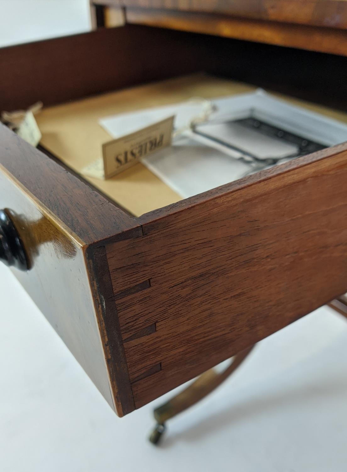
What's the camera depth reading for the curved table leg?

~109.4 cm

How far away from the viewer does the point at <208, 211> sit?

~64.3 cm

How far do you reckon the curved table leg at pixel <194, 394> is from the point at <208, 211>?

~52.7 cm

